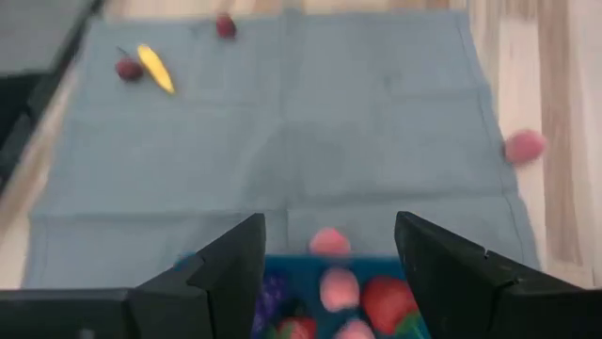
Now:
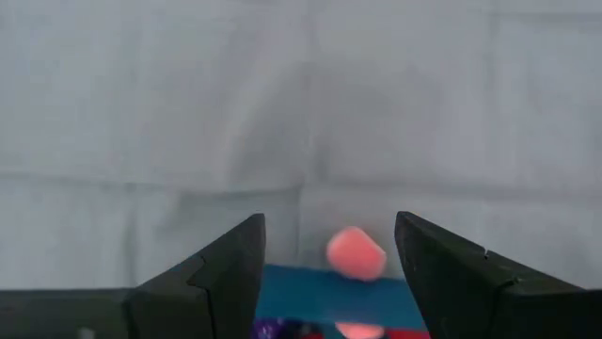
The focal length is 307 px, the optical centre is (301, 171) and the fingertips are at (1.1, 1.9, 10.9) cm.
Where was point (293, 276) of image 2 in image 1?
[287, 262]
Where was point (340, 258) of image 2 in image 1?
[319, 249]
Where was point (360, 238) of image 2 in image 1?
[333, 231]
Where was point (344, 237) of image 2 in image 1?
[321, 235]
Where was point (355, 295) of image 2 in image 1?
[332, 274]
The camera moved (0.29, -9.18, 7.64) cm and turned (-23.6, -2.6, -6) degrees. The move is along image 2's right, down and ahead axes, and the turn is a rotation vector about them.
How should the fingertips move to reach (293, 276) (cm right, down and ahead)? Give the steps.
In image 1: (287, 262)
Lens distortion: small
With the camera's turn undone = (287, 262) rotated by (23.6, 2.6, 6) degrees = (299, 132)
Disparity in y = 132 - 276 = -144 px
Pixels from centre = 132 - 171 = -39 px
Depth = (focal length * move down - pixels from centre * move ahead) / disparity = (307 * (-9.18) - (-39) * 7.64) / (-144) = (-2818.26 - (-297.96)) / (-144) = -2520.3 / (-144) = 17.5 cm
Right of the camera = (x - centre x) * depth / focal length = (293 - 301) * 17.5 / 307 = -0.5 cm
Down from the camera = (y - centre y) * depth / focal length = (276 - 171) * 17.5 / 307 = 6.0 cm
From the fingertips = (right, down, depth) - fingertips = (-0.5, 6.0, 17.5) - (1.1, 1.9, 10.9) = (-1.6, 4.1, 6.6) cm
Between the fingers? no
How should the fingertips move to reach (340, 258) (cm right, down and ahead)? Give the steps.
In image 1: (319, 249)
Lens distortion: small
With the camera's turn undone = (319, 249) rotated by (23.6, 2.6, 6) degrees = (331, 123)
Disparity in y = 123 - 258 = -135 px
Pixels from centre = 123 - 171 = -48 px
Depth = (focal length * move down - pixels from centre * move ahead) / disparity = (307 * (-9.18) - (-48) * 7.64) / (-135) = (-2818.26 - (-366.72)) / (-135) = -2451.54 / (-135) = 18.2 cm
Right of the camera = (x - centre x) * depth / focal length = (340 - 301) * 18.2 / 307 = 2.3 cm
Down from the camera = (y - centre y) * depth / focal length = (258 - 171) * 18.2 / 307 = 5.2 cm
From the fingertips = (right, down, depth) - fingertips = (2.3, 5.2, 18.2) - (1.1, 1.9, 10.9) = (1.2, 3.3, 7.3) cm
Between the fingers? no
